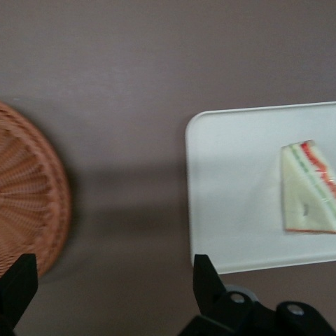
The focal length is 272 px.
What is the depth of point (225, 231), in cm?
44.3
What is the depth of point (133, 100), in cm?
40.1
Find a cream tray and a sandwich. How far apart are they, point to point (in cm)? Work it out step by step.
Cream tray: at (227, 210), depth: about 43.7 cm
Sandwich: at (318, 190), depth: about 37.9 cm
Gap across the image: about 11.6 cm
Depth gap = 43.7 - 37.9 = 5.8 cm
Total distance = sqrt(gap across the image^2 + depth gap^2) = sqrt(11.6^2 + 5.8^2) = 13.0 cm
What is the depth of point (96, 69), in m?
0.389
